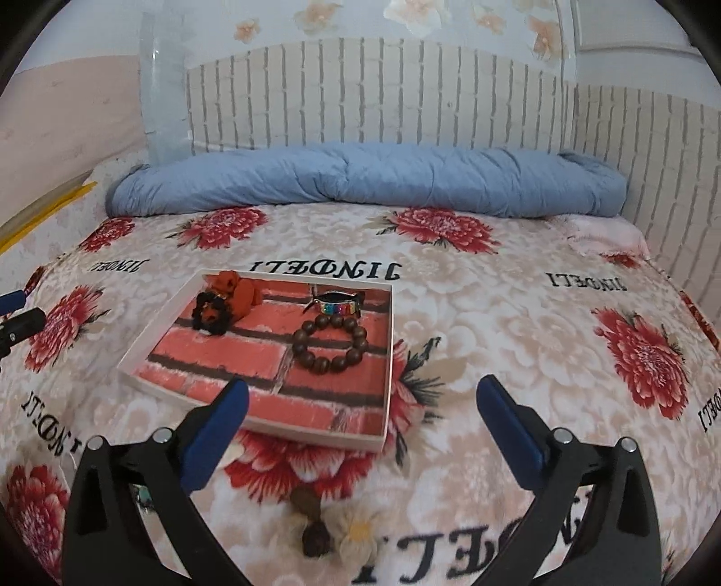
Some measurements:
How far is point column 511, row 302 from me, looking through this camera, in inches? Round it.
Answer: Approximately 16 inches.
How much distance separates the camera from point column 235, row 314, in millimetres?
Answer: Roughly 350 millimetres.
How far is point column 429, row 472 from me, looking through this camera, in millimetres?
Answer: 216 millimetres from the camera.
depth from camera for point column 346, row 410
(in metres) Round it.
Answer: About 0.27 metres from the camera.
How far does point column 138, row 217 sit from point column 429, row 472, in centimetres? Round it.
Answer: My estimate is 120 centimetres.
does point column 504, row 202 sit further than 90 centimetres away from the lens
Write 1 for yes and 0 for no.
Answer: 0
